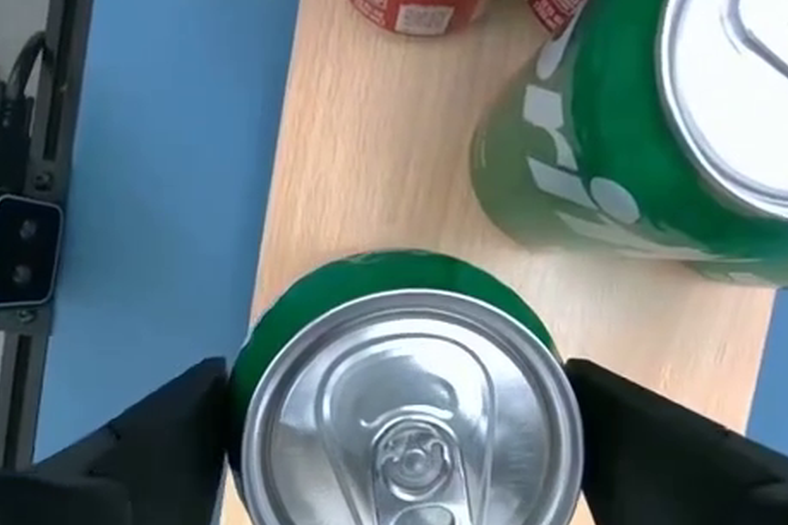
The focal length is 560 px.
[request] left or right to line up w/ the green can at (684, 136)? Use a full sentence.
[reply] To bring the tool in line with the green can at (684, 136), nudge it right.
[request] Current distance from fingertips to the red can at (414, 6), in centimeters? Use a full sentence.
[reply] Measured from the fingertips, the red can at (414, 6) is 11.6 centimeters away.
